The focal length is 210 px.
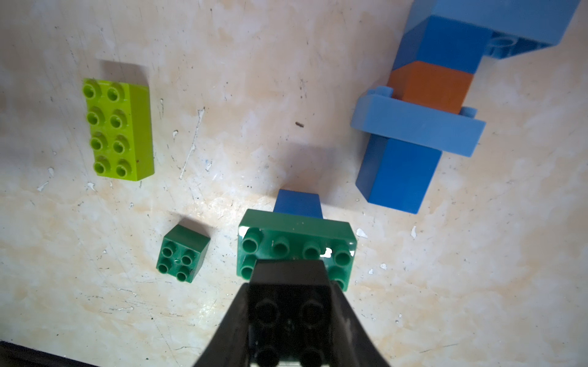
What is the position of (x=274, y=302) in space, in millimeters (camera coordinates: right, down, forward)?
(-5, 43, 76)

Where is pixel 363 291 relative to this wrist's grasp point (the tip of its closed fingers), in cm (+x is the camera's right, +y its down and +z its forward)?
(6.7, 4.6, 8.9)

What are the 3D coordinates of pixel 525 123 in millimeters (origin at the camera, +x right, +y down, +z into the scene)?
(162, -33, 139)

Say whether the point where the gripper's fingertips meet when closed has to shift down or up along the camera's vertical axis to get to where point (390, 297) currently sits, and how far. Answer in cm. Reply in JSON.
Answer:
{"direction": "down", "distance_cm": 5.0}

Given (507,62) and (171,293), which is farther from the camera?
(171,293)

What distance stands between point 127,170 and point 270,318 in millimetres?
139

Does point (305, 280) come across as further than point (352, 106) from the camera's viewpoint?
No

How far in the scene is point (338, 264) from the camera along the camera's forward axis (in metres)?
0.107

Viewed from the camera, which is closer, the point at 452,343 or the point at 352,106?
the point at 352,106

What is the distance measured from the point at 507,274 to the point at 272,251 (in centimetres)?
20.2

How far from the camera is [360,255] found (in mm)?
175

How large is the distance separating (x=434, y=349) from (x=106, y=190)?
1.074ft

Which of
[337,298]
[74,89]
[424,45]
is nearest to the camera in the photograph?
[337,298]

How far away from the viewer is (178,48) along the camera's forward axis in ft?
0.472

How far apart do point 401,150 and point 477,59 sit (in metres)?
0.054

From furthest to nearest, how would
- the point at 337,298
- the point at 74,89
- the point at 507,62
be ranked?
the point at 74,89 → the point at 507,62 → the point at 337,298

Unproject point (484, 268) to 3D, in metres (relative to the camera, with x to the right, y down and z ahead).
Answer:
(0.162, 0.071, 0.169)

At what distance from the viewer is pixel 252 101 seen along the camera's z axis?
149 mm

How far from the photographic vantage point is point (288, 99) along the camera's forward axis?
0.483 feet

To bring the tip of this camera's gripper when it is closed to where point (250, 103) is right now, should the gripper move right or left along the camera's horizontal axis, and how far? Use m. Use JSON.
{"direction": "left", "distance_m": 0.028}

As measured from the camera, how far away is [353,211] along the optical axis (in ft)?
0.541

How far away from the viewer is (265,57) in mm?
141

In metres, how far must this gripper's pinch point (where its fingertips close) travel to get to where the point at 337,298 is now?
0.027

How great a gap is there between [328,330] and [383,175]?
0.278 ft

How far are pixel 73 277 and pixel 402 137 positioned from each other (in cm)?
31.5

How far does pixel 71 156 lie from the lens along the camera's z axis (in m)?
0.172

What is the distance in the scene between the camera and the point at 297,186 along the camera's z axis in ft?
0.535
